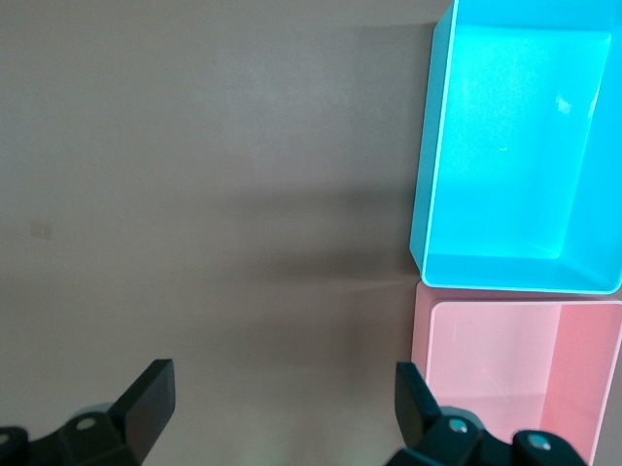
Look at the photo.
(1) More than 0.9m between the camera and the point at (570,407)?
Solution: Nope
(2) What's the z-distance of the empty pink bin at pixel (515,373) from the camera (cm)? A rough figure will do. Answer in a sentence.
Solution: From where the picture was taken, the empty pink bin at pixel (515,373) is about 58cm away.
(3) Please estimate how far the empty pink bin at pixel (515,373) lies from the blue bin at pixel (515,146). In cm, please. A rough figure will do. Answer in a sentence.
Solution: In the real scene, the empty pink bin at pixel (515,373) and the blue bin at pixel (515,146) are separated by 35cm, point to point.
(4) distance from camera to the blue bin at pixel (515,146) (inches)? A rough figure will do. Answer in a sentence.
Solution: The camera sees the blue bin at pixel (515,146) at a depth of 20in.
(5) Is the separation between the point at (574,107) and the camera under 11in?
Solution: Nope
